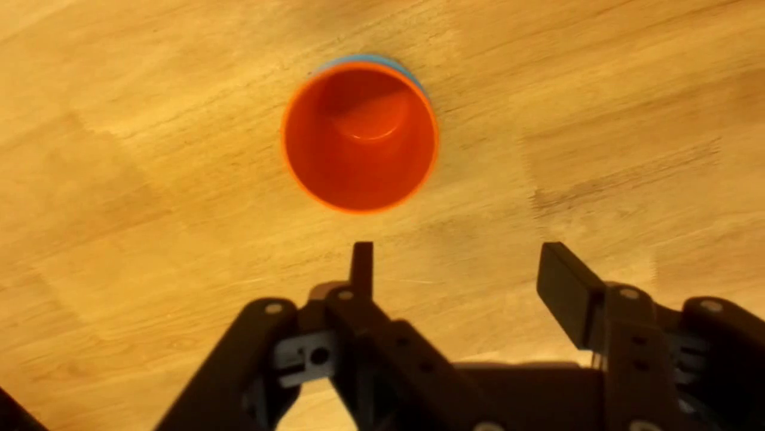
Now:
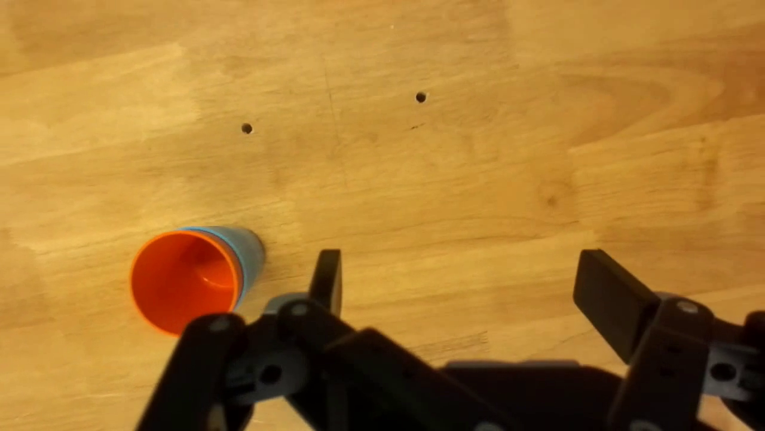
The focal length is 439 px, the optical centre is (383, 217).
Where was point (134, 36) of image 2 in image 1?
out of view
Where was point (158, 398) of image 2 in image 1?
on the gripper
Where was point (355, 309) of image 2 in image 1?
[538, 140]
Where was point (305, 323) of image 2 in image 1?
on the gripper
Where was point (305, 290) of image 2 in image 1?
[469, 124]
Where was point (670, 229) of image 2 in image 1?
out of view
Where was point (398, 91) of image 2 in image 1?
out of view
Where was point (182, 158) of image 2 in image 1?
out of view
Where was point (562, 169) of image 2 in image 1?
out of view
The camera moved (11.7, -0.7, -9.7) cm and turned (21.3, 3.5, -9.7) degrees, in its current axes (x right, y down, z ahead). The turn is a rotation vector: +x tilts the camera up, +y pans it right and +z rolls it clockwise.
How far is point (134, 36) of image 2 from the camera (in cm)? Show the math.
Match in image 1: out of view, so can't triangulate
Depth by eye: about 39.7 cm
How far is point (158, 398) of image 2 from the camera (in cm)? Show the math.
Match in image 1: it moves with the camera, so can't triangulate
Depth by eye: about 8.3 cm
